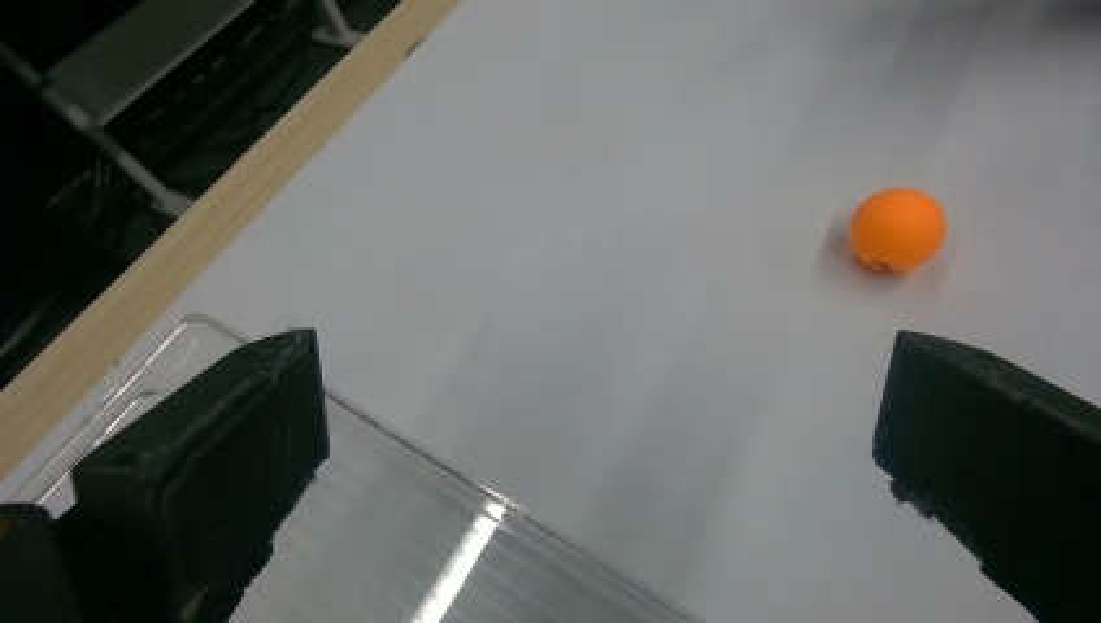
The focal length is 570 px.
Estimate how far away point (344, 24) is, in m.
1.808
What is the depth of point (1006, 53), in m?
0.340
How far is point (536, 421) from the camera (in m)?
0.280
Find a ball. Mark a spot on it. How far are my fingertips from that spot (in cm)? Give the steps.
Where the fingertips would meet: at (598, 349), depth ≈ 11.4 cm
Ball: at (899, 229), depth ≈ 25.5 cm
Ahead = object depth − fingertip depth = 25.5 − 11.4 = 14.1 cm
Right of the fingertips ≈ 14.9 cm
Down from the fingertips ≈ -4.5 cm
Straight-line distance = √(ahead² + right² + down²) = √(14.1² + 14.9² + (-4.5)²) = 21.0 cm
